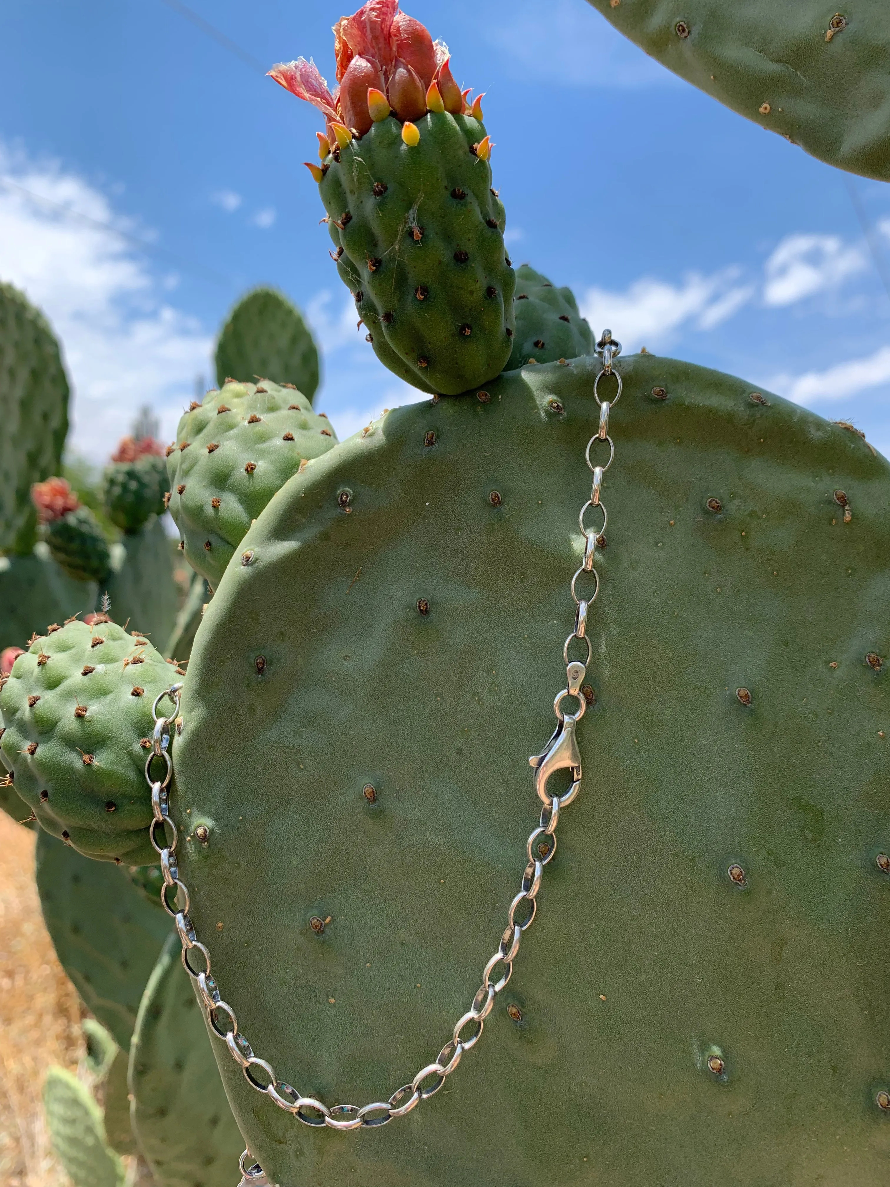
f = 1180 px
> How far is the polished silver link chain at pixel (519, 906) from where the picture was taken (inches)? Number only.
8.5
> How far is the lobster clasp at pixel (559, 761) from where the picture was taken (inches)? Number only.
8.3
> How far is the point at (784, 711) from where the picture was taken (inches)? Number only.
8.4
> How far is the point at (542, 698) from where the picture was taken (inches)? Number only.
8.7
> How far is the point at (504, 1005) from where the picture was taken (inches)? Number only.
8.6
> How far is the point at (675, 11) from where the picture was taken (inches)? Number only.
9.0
